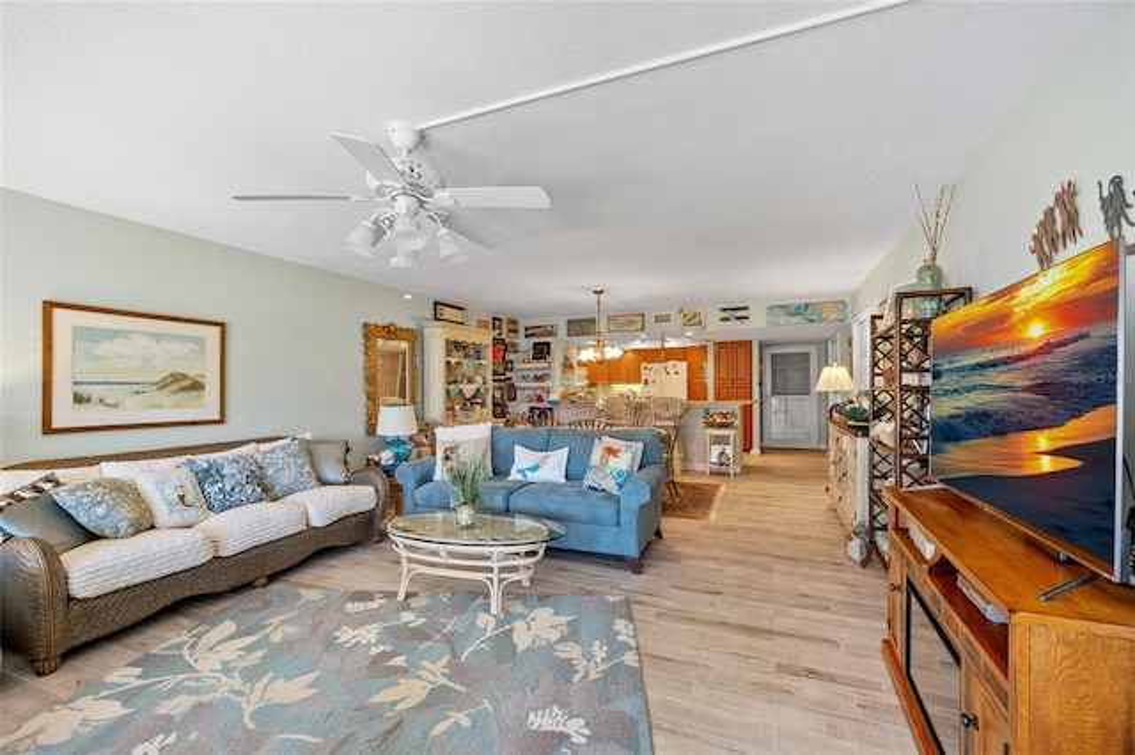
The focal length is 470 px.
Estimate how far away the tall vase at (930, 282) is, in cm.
265.2
